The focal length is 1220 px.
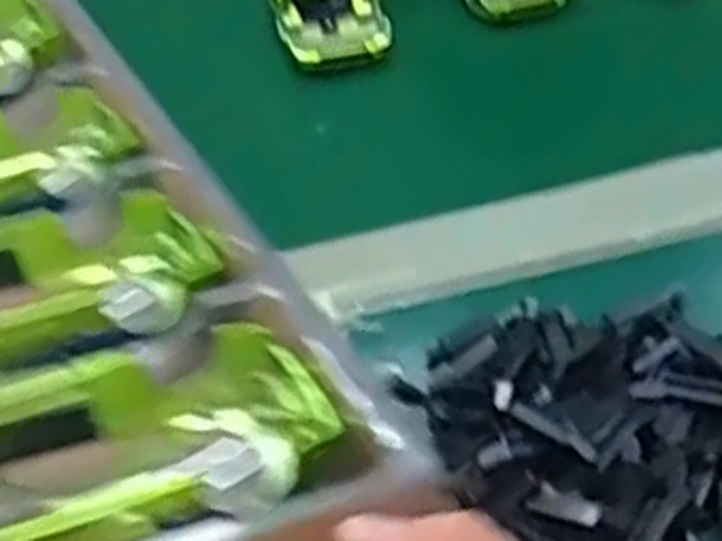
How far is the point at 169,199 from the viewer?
1.305 ft

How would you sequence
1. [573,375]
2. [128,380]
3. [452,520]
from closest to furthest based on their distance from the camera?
[452,520] < [128,380] < [573,375]

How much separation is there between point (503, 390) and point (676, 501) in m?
0.067

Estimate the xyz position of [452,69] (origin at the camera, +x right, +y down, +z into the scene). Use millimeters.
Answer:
(60, -133, 814)

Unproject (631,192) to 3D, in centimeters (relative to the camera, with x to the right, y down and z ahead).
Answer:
(11.0, -3.2, 50.9)

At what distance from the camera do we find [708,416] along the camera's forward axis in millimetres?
435

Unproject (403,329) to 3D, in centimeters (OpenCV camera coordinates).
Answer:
(1.6, 2.3, 48.0)

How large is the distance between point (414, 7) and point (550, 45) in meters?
0.092

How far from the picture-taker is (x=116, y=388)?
324mm

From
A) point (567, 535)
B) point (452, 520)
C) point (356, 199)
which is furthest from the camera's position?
point (356, 199)

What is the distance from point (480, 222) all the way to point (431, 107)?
1.160 ft

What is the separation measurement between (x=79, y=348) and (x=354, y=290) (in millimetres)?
165

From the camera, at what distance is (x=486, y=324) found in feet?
1.562

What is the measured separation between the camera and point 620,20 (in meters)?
0.756

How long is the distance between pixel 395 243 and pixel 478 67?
0.344 m

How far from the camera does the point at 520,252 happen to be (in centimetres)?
49.9

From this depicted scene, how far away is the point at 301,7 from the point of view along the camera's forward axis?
0.625 m

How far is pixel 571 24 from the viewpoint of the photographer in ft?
2.517

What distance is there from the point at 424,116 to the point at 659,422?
45.1 centimetres

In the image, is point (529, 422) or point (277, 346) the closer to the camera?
point (277, 346)

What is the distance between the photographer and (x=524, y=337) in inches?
18.43

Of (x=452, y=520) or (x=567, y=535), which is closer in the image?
(x=452, y=520)

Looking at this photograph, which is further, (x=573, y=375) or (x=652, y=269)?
(x=652, y=269)
